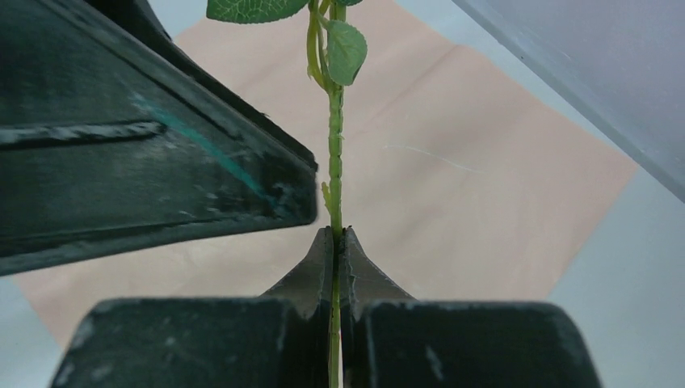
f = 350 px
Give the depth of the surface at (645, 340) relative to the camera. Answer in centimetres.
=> Roughly 32.6 centimetres from the viewpoint.
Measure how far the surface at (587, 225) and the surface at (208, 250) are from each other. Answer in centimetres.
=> Looks like 39.5 centimetres.
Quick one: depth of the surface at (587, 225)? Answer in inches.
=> Its depth is about 14.4 inches.
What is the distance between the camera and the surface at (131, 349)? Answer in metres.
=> About 0.031 metres from the camera.
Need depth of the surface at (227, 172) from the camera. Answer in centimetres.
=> That's 7.9 centimetres.
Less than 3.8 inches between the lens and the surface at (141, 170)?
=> Yep.
